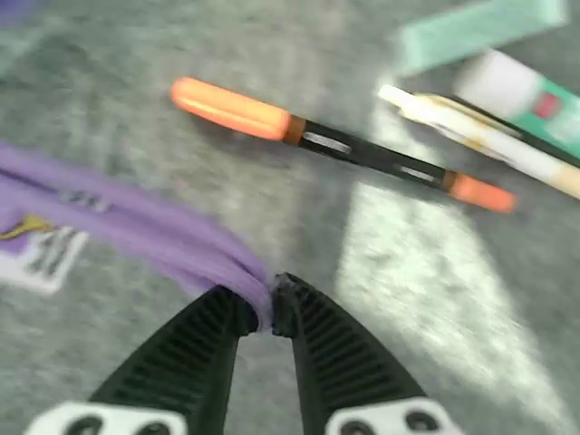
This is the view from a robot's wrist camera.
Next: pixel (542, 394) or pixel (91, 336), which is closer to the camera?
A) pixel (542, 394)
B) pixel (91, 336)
B) pixel (91, 336)
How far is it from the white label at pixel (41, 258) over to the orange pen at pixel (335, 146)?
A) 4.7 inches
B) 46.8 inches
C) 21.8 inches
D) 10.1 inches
A) 4.7 inches
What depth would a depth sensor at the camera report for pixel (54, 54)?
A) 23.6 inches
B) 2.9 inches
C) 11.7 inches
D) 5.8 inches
D) 5.8 inches
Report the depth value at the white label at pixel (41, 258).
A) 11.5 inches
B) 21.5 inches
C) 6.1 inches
C) 6.1 inches
